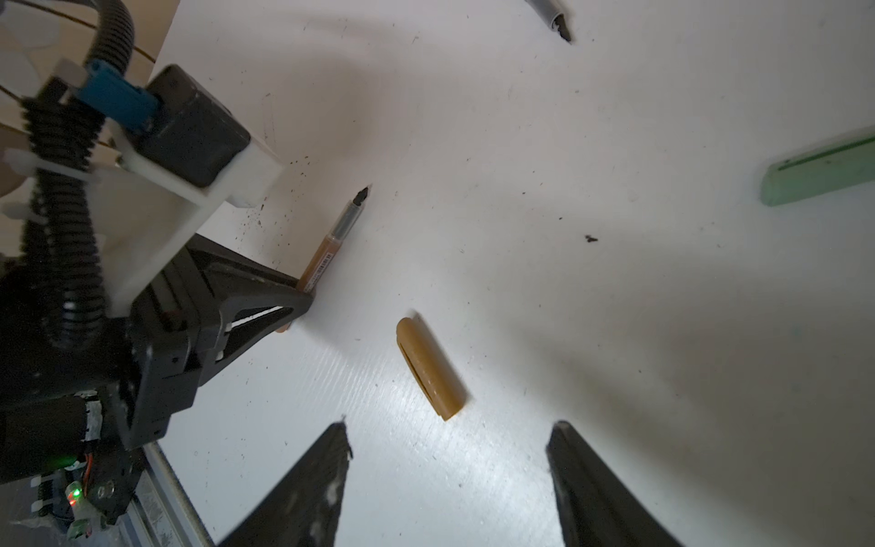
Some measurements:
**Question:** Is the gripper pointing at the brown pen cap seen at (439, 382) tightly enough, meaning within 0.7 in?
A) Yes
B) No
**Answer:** B)

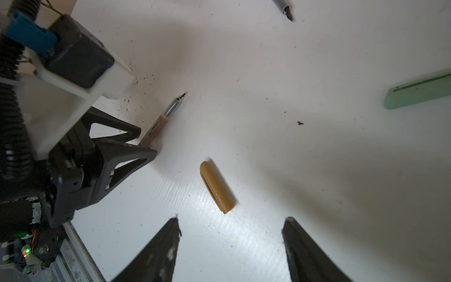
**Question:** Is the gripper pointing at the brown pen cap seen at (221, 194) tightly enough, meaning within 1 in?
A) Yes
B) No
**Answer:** B)

